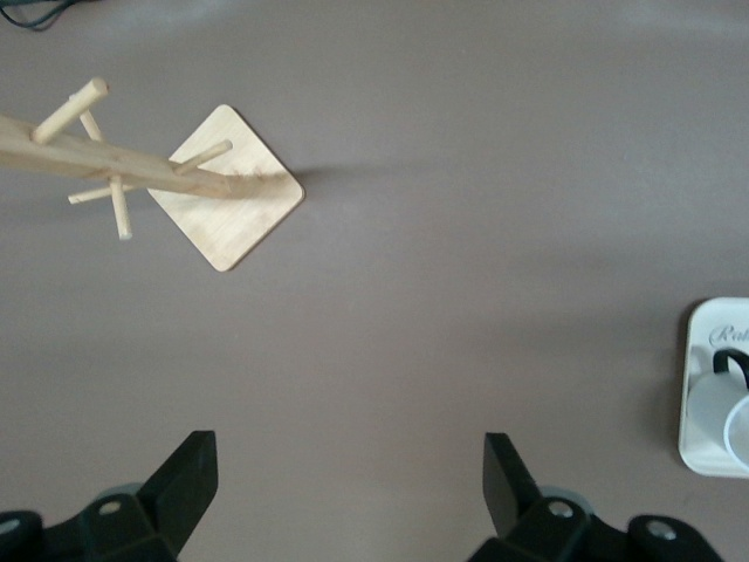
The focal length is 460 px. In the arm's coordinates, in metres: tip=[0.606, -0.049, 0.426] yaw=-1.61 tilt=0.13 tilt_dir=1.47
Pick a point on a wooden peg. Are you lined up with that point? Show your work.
Wooden peg: at (95, 90)
Going straight down, the gripper lands at: (412, 307)
Gap right in the image ≈ -0.167 m
Gap up in the image ≈ 0.172 m
Image right, in the arm's axes = (cos(yaw), sin(yaw)) = (cos(-1.61), sin(-1.61)) = (-0.039, -0.999)
Image up, in the arm's axes = (-sin(yaw), cos(yaw)) = (0.999, -0.039)
Move = gap right * image right + gap up * image up = -0.167 * (-0.039, -0.999) + 0.172 * (0.999, -0.039) = (0.178, 0.160) m
Target = tip + move = (0.606, -0.049) + (0.178, 0.160) = (0.784, 0.111) m
Length of the move = sqrt(0.178^2 + 0.160^2) = 0.239 m
Lined up (within 0.02 m)? 0.239 >= 0.02, so no
